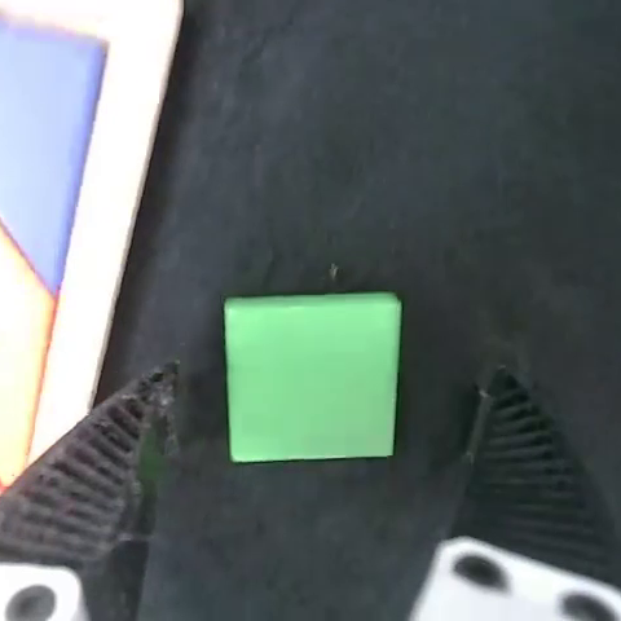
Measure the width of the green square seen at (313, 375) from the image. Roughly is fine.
4 centimeters
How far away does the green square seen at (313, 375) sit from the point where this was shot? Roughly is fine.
12 centimeters
